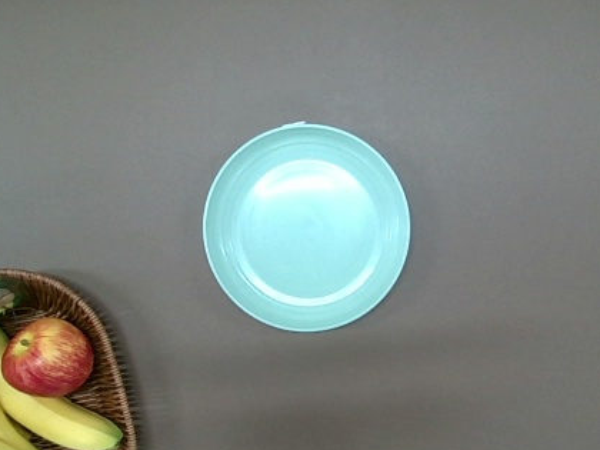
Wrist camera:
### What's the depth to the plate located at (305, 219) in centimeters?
54.6 centimetres

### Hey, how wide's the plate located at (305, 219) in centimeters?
19.7 centimetres

